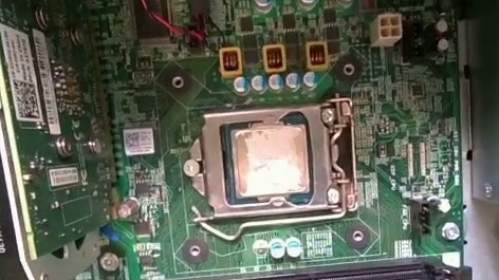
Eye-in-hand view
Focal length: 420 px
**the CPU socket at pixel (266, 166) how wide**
I'd estimate 2.0 inches.

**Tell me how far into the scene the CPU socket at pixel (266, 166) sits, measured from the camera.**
Looks like 7.2 inches.

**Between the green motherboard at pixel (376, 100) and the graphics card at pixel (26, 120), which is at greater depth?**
The green motherboard is the more distant one.

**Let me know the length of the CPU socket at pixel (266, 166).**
Approximately 2.9 inches.

